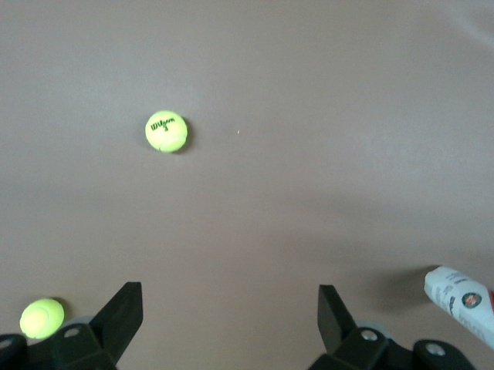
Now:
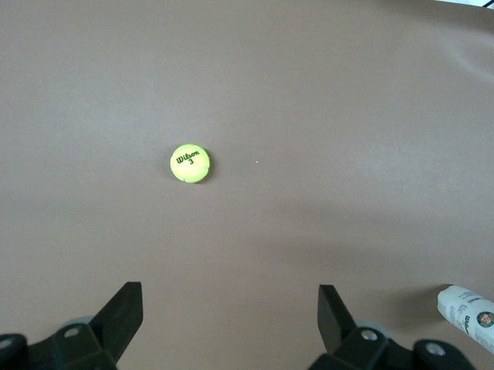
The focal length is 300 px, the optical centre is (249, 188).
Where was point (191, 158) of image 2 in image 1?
[166, 125]
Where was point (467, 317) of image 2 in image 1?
[452, 297]
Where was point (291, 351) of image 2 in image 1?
[271, 329]
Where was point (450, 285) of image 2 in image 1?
[438, 266]
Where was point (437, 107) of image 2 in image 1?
[434, 76]
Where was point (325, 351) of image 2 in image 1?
on the gripper
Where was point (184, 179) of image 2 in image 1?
[160, 148]
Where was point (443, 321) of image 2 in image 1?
[428, 302]
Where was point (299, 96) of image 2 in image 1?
[285, 62]
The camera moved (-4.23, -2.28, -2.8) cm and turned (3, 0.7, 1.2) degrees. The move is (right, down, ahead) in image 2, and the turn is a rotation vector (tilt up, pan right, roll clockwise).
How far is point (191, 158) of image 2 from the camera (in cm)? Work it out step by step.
In image 1: (166, 125)
Lens distortion: small
Without the rotation = (166, 125) rotated by (-3, -0.7, -1.2) degrees = (162, 143)
Disparity in x = 162 − 191 = -29 px
Pixels from centre = 162 − 249 = -87 px
Depth = (focal length × move right − pixels from centre × move ahead) ÷ disparity = (300 × (-4.23) − (-87) × (-2.8)) ÷ (-29) = (-1269 − 243.6) ÷ (-29) = -1512.6 ÷ (-29) = 52.2 cm
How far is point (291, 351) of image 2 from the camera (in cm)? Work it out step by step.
In image 1: (271, 329)
Lens distortion: small
Without the rotation = (271, 329) rotated by (-3, -0.7, -1.2) degrees = (271, 348)
Disparity in x = 271 − 291 = -20 px
Pixels from centre = 271 − 249 = 22 px
Depth = (focal length × move right − pixels from centre × move ahead) ÷ disparity = (300 × (-4.23) − 22 × (-2.8)) ÷ (-20) = (-1269 − (-61.6)) ÷ (-20) = -1207.4 ÷ (-20) = 60.4 cm
